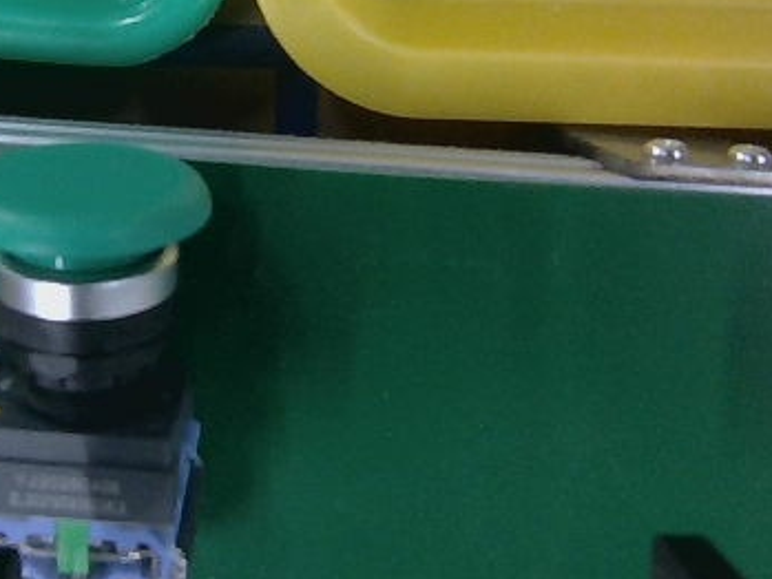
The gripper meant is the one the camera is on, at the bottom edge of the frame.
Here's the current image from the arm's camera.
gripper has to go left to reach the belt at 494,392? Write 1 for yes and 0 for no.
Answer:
0
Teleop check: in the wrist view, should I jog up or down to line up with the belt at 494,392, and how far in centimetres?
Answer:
Up 2.0 cm.
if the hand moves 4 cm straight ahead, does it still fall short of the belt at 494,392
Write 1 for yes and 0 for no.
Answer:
0
